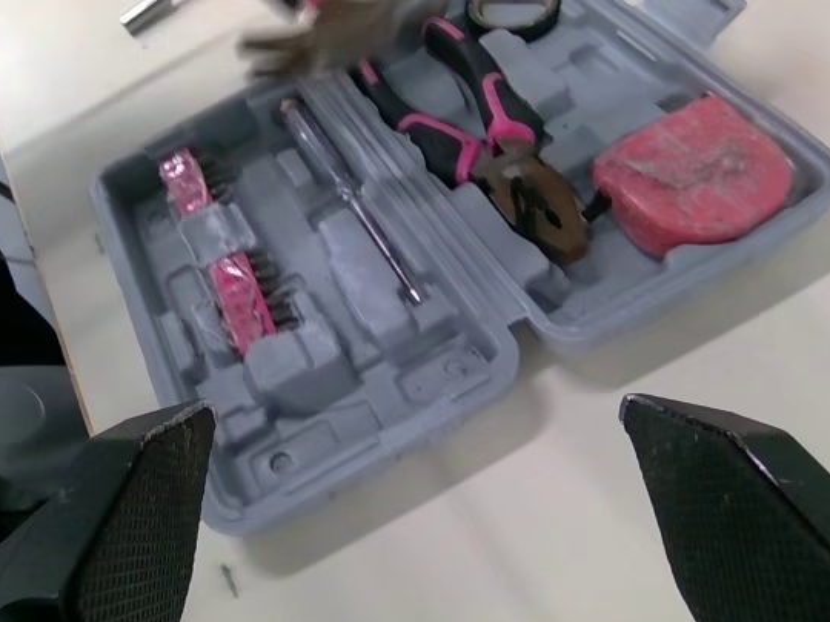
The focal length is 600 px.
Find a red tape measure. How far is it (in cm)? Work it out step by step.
Position in the image: (697, 154)
Opposite edges: (621, 226), (765, 134)
Span in the image = √((765 − 621)² + (226 − 134)²) = 171 px
Actual span ≈ 6.0 cm
Distance = focal length × actual span / span in the image = 600 × 6.0 / 171 = 21.1 cm
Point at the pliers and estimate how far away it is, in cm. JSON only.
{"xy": [514, 131], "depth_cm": 24.1}
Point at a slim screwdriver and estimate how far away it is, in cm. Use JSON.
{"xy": [352, 191], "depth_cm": 25.2}
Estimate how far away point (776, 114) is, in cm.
21.7
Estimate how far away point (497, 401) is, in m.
0.20
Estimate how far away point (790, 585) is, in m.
0.06
